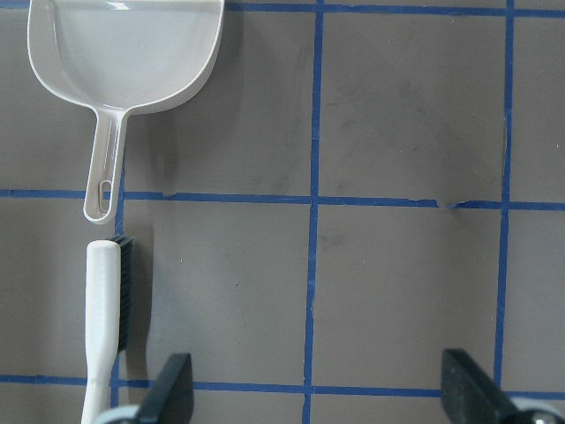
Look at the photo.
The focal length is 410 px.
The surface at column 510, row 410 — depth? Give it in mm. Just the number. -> 110
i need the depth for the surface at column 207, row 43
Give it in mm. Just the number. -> 507
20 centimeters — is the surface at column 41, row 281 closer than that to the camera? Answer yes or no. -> No
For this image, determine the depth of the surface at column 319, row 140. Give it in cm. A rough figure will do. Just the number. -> 51
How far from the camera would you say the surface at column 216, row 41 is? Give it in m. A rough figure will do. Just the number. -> 0.48
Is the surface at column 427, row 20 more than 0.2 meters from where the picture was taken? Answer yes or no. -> Yes
